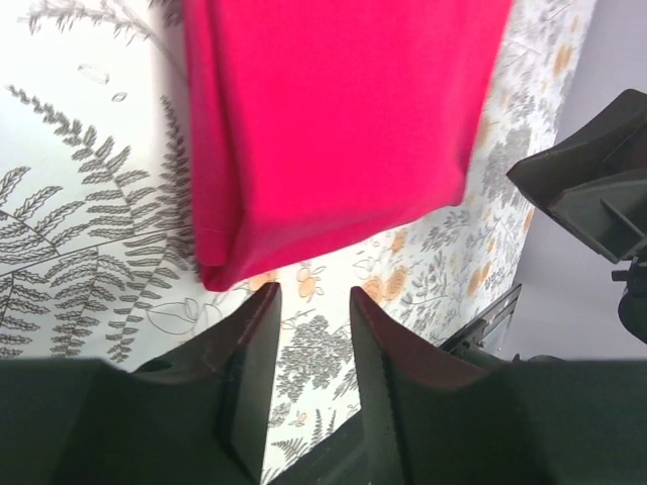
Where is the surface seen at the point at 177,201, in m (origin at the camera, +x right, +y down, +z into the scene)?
(-0.053, -0.017, 0.151)

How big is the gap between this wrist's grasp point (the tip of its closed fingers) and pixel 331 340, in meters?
0.13

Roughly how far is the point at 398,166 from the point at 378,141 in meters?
0.02

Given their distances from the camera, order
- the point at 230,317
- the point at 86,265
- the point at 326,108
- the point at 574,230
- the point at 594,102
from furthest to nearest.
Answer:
the point at 594,102 → the point at 574,230 → the point at 326,108 → the point at 86,265 → the point at 230,317

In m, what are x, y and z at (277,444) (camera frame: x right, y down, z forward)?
(-0.025, 0.129, 0.257)

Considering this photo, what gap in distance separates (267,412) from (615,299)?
2.346ft

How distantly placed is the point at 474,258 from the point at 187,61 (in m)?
0.41

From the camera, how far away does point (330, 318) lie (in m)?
0.26

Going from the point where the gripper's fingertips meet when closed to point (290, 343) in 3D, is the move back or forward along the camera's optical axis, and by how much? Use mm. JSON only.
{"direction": "forward", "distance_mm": 85}

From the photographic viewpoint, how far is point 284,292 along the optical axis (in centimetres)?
21.6

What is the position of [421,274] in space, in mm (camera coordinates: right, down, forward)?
(95, 25, 357)

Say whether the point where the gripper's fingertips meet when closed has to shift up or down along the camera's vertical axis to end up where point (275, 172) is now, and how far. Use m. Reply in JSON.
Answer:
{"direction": "up", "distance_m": 0.044}

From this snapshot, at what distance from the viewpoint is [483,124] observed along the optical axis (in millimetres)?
368

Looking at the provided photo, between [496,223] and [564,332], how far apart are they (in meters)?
0.34

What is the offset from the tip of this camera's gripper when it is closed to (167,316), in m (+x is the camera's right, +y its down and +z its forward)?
(-0.060, 0.011, 0.013)

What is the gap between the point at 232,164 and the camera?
0.443 ft

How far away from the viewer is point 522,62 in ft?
1.30

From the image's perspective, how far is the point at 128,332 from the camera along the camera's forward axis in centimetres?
15.1

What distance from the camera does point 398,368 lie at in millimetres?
73

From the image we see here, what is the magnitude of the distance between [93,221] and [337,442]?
274mm

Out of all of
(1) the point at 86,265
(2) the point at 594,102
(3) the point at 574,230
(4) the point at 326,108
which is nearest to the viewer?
(1) the point at 86,265

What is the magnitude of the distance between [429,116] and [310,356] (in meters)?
0.16

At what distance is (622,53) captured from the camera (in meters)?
0.56

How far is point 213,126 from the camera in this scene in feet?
0.42

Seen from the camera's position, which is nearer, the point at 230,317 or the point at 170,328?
the point at 230,317

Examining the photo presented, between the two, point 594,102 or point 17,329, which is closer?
point 17,329
